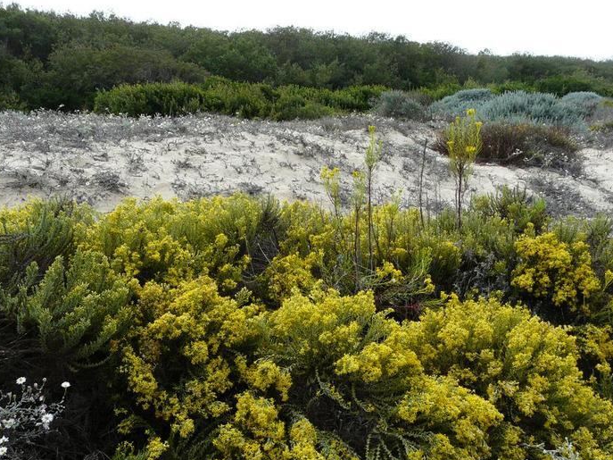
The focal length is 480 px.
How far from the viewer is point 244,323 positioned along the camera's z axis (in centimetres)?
243

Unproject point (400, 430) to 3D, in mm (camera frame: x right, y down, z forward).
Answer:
(406, 869, 2086)

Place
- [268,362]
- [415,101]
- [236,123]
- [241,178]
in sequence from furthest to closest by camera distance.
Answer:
1. [415,101]
2. [236,123]
3. [241,178]
4. [268,362]

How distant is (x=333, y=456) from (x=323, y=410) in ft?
1.11

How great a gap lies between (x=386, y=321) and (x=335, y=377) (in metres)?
0.38

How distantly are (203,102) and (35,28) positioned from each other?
34.5 ft

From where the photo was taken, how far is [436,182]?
7.02 meters

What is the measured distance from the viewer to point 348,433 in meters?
2.16

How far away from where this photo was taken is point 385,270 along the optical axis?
3.14 meters

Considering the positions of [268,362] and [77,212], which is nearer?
[268,362]

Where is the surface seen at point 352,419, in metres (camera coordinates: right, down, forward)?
(0.21, 0.87, 2.23)

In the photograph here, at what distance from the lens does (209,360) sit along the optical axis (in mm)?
2351

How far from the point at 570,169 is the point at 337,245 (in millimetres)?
7089

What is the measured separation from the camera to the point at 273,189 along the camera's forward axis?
592 cm

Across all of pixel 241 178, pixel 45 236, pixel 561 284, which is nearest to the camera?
pixel 45 236

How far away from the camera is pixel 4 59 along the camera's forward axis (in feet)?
48.8

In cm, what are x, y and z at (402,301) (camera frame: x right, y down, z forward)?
(64, 47, 319)

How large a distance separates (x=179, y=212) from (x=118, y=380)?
157 centimetres

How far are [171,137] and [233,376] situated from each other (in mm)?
5411

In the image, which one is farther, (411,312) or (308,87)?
(308,87)

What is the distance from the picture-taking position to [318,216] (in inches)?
157

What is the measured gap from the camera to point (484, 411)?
81.2 inches

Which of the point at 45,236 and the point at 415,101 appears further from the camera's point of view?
the point at 415,101
